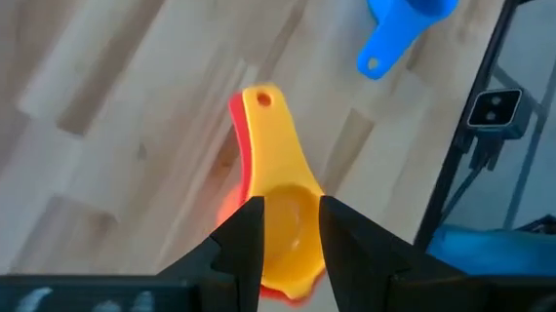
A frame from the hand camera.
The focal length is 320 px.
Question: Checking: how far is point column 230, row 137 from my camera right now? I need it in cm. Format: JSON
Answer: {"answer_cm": 25.4}

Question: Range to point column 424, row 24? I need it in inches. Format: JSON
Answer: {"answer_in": 10.8}

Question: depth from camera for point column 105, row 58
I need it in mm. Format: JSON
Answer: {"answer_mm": 217}

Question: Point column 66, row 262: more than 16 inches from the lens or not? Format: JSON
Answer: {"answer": false}

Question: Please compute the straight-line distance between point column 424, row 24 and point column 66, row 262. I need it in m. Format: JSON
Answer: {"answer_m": 0.334}

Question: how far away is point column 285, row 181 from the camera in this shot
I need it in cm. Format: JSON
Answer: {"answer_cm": 20.8}

